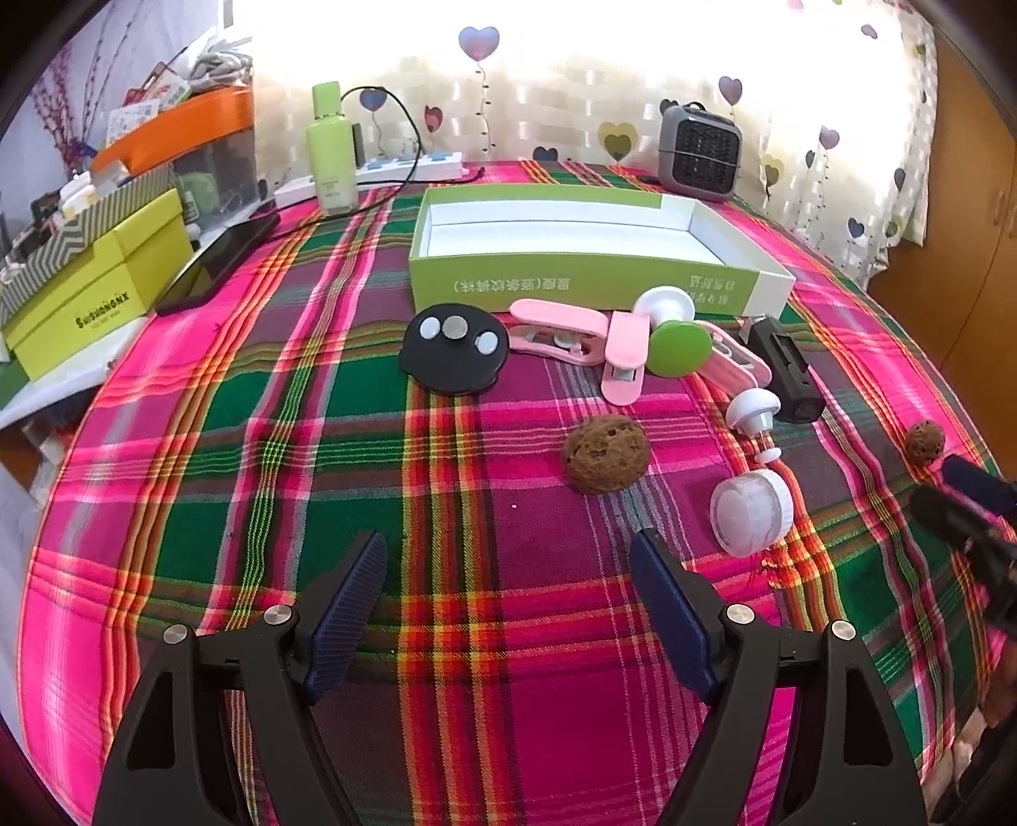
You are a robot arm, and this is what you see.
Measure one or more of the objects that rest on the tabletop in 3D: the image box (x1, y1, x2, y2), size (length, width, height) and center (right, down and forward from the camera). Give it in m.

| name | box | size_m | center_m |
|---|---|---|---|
| white round plastic container | [710, 469, 793, 558] | [0.024, 0.022, 0.026] | [0.080, 0.034, 0.110] |

